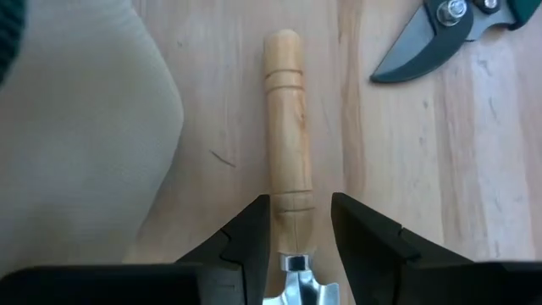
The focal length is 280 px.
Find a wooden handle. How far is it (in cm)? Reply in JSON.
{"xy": [292, 202], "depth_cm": 10.5}
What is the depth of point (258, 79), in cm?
12.0
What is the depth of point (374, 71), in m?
0.126
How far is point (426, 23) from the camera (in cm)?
12.8
